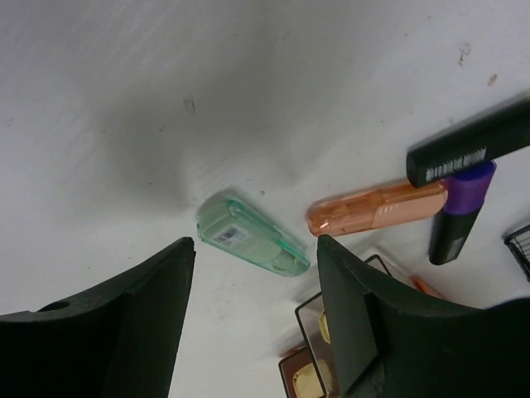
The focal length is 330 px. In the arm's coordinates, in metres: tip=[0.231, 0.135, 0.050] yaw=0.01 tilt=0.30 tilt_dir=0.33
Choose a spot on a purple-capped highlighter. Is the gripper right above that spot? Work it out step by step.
Purple-capped highlighter: at (468, 186)
Where the gripper would land: (246, 218)
Gap right in the picture ≈ 0.130 m
Gap up in the picture ≈ -0.007 m (measured in the arm's xy plane; from this camera angle, the point appears above the landing spot)
Picture right, in the arm's axes = (cos(yaw), sin(yaw)) = (cos(0.01), sin(0.01)) = (1.000, 0.010)
Picture up, in the arm's axes = (-sin(yaw), cos(yaw)) = (-0.010, 1.000)
Move = gap right × picture right + gap up × picture up = 0.130 × (1.000, 0.010) + (-0.007) × (-0.010, 1.000) = (0.130, -0.006) m
Goal = tip + move = (0.231, 0.135) + (0.130, -0.006) = (0.361, 0.129) m
Distance to move = √(0.130² + (-0.006)²) = 0.130 m
Lined up (within 0.02 m)? 0.130 ≥ 0.02, so no
